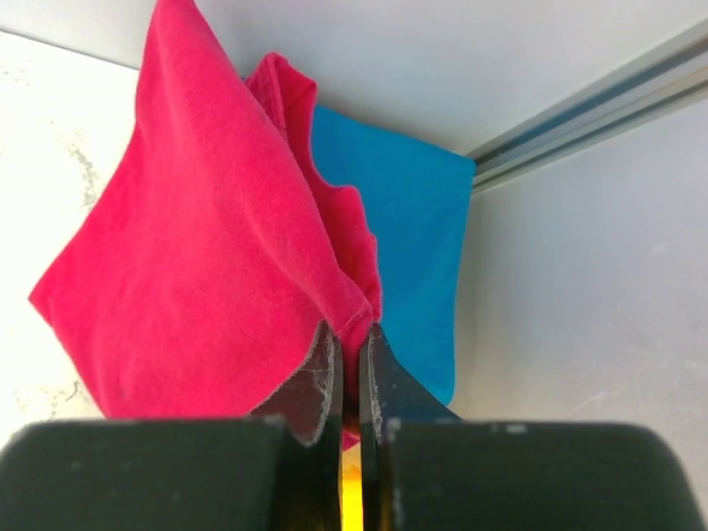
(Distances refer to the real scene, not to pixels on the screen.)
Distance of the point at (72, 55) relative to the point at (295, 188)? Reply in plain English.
The direct distance between the point at (295, 188) and the point at (72, 55) works out to 12.6 in.
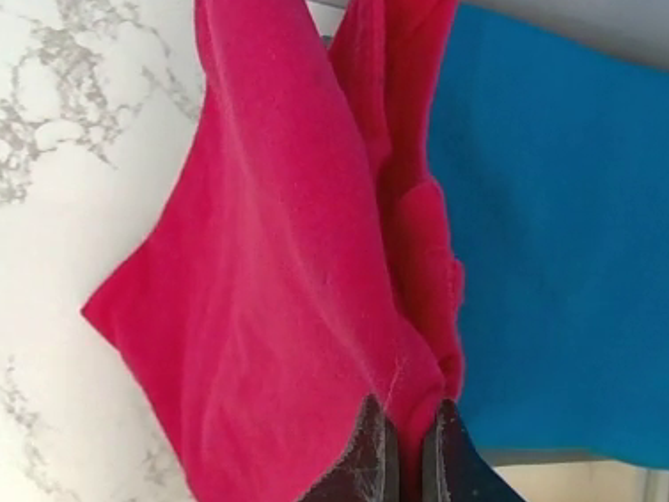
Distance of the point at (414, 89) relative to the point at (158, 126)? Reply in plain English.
The direct distance between the point at (158, 126) and the point at (414, 89) works out to 8.7 in.
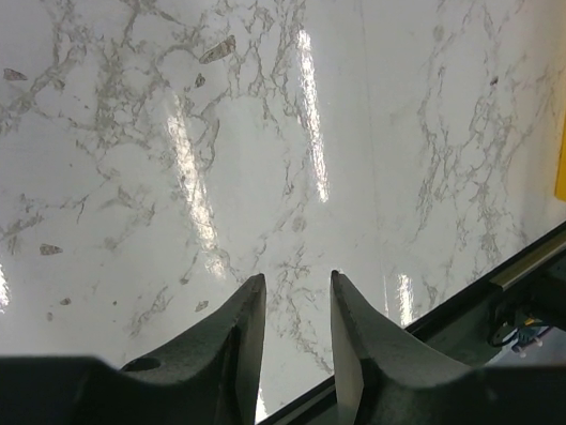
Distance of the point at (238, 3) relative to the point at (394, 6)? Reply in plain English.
The direct distance between the point at (394, 6) and the point at (238, 3) works out to 5.0 in.
